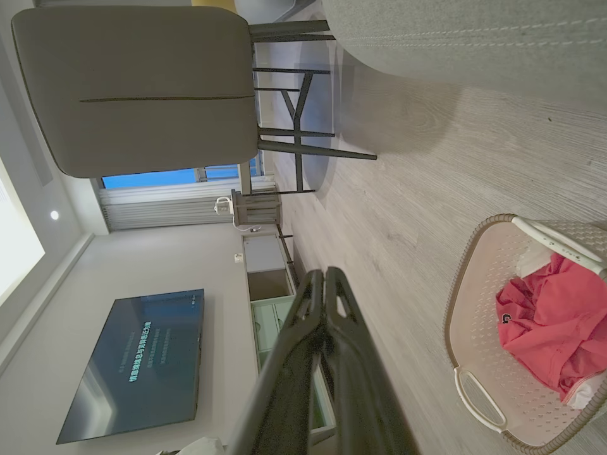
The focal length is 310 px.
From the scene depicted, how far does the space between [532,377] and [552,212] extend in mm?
265

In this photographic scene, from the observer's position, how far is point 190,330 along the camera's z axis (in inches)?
93.81

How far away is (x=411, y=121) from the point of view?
834 mm

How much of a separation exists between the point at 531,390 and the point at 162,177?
12.946ft

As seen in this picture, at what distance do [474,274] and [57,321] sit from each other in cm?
321.3

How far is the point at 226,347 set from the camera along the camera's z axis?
7.666 ft

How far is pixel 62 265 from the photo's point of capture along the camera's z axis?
10.585 ft

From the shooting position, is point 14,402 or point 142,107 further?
point 14,402

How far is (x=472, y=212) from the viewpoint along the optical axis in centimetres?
64.1

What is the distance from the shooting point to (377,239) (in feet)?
3.71

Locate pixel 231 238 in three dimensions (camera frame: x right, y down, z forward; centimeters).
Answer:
(-82.0, 12.4, 359.9)

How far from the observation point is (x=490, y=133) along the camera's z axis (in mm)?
569

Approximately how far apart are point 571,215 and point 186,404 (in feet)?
6.97

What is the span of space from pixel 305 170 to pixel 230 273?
4.600 feet

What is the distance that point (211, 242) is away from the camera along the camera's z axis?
11.631 feet

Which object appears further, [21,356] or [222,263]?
[222,263]

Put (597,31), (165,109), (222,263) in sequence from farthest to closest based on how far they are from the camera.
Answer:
(222,263) → (165,109) → (597,31)

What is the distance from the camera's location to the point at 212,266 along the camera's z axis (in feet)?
10.42

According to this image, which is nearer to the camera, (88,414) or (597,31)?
(597,31)

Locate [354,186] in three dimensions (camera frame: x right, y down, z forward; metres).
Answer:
(0.218, -0.175, 1.317)

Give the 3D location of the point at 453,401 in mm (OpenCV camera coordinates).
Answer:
(381, 445, 767)

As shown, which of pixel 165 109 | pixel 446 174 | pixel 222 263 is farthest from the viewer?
pixel 222 263

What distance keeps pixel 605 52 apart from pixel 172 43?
90.9 cm
